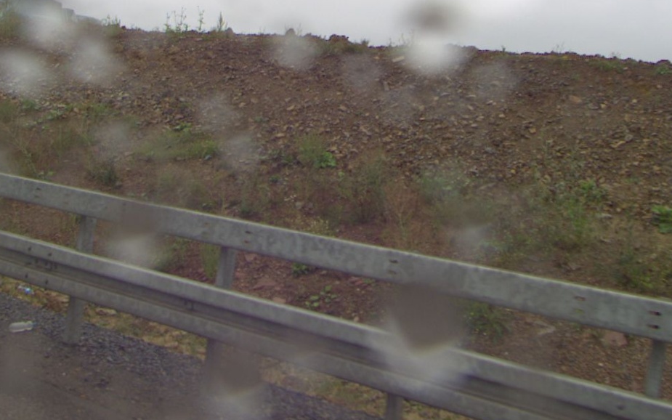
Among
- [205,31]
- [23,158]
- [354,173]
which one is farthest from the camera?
[205,31]

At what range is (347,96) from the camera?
1399cm

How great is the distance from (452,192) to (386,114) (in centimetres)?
298

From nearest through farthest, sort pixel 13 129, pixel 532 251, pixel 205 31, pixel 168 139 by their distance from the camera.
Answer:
pixel 532 251, pixel 168 139, pixel 13 129, pixel 205 31

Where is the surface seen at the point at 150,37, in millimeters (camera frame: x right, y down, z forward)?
(-4852, -4336, 18179)

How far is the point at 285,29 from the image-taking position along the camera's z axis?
50.9ft

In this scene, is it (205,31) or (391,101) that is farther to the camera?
(205,31)

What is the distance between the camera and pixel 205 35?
17.9 m

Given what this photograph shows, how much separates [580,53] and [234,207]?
766 cm

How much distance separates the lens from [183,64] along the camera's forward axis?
16.2 m

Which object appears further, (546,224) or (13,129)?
(13,129)

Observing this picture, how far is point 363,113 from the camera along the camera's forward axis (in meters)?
13.3

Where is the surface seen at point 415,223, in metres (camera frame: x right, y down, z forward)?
(1.05, 0.17, 9.75)

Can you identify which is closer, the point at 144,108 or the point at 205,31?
the point at 144,108

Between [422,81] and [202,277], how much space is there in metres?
6.36

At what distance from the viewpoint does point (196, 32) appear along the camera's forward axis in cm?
1840

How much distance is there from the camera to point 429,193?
10435 mm

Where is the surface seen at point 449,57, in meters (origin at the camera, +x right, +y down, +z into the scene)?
(2.28, -2.99, 14.67)

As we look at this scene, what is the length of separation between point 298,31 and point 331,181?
5833mm

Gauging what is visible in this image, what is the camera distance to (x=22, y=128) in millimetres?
14196

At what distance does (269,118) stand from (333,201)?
3.57 meters

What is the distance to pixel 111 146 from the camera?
1191cm

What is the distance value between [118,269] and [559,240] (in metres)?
5.89
